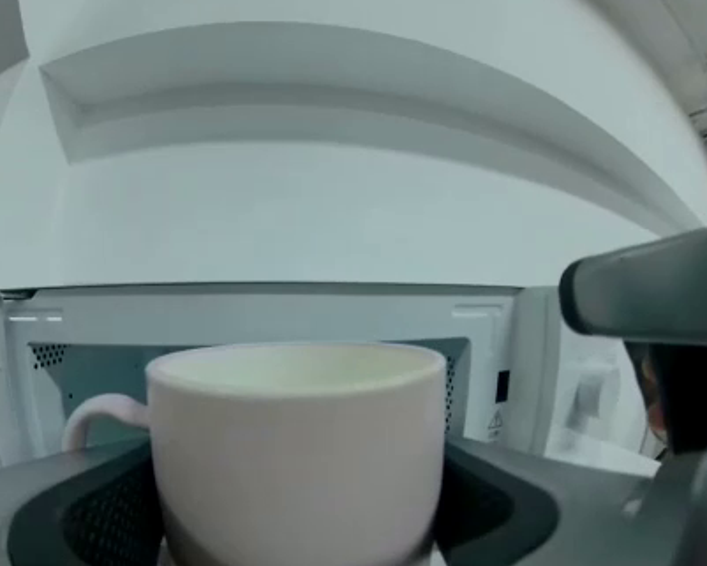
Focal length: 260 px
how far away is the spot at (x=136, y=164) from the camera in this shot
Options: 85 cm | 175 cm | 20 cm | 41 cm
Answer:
41 cm
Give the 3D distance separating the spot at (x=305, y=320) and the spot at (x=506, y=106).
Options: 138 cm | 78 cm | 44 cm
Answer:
78 cm
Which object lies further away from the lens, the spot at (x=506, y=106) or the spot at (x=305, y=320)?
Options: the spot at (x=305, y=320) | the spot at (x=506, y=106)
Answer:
the spot at (x=506, y=106)
